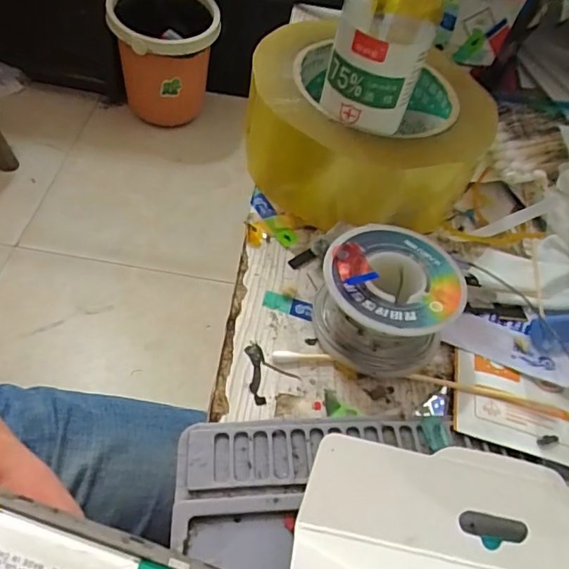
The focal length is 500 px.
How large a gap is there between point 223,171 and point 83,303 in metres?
0.55

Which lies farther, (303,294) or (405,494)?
(303,294)

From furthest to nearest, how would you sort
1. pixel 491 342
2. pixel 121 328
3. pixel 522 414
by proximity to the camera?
pixel 121 328
pixel 491 342
pixel 522 414

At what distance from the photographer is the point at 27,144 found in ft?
4.33

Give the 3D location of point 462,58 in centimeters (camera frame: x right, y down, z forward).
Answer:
(10.6, -13.5, 30.2)

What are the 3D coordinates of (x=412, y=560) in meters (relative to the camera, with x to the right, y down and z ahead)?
(0.038, 0.083, 0.151)

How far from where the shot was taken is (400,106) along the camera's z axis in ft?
0.73

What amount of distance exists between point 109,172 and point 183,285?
1.374 ft

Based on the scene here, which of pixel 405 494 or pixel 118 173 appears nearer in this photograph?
pixel 405 494

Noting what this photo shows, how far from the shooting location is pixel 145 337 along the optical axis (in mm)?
1025

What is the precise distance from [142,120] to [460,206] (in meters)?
1.35

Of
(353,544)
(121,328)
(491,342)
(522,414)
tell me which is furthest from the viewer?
(121,328)

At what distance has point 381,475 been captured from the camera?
0.16 m

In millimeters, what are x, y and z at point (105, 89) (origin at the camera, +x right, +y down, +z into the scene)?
(-520, -567, 1462)

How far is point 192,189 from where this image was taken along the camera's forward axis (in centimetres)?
134.2

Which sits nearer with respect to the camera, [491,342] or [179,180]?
[491,342]

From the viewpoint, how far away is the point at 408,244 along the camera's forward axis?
0.20m

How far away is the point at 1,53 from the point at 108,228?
0.64 metres

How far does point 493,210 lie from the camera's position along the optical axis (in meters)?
0.27

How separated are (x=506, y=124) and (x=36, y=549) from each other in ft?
0.94

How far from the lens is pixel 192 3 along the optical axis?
145.1 cm

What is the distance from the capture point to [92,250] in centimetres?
113.2

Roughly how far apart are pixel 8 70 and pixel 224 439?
5.143ft
